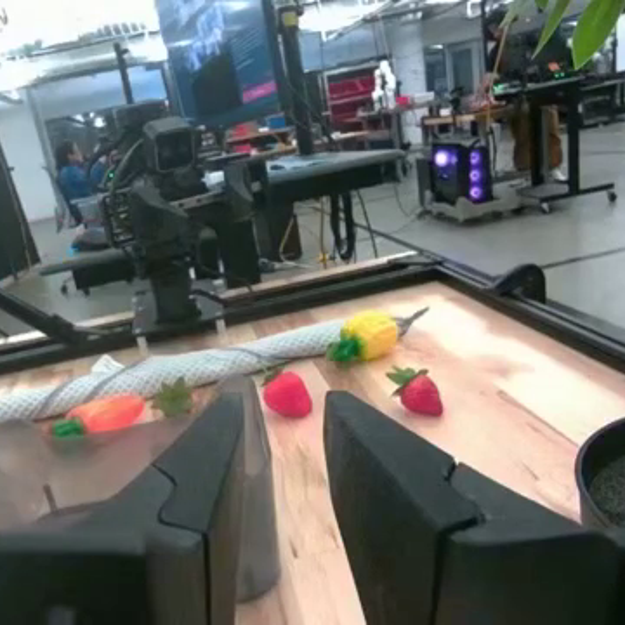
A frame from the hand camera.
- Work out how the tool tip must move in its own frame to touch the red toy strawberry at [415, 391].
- Right 5.5 in, down 6.4 in, forward 12.4 in
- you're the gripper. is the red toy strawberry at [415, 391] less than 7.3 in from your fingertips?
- No
